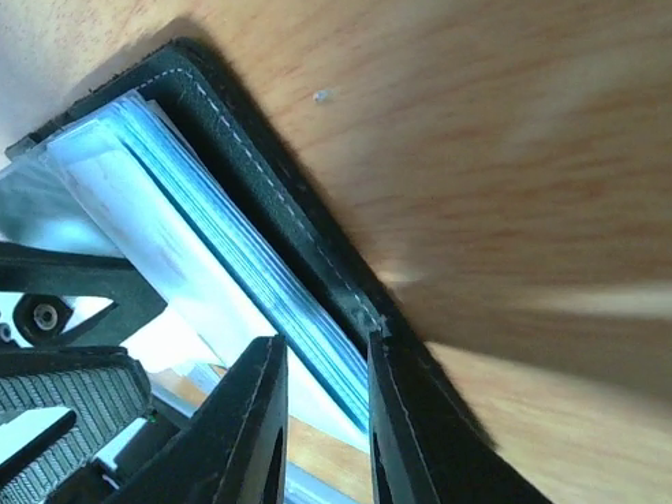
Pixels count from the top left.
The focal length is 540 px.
(1) The cover at pixel (232, 138) closer than 3.9 inches to the fingertips?
Solution: yes
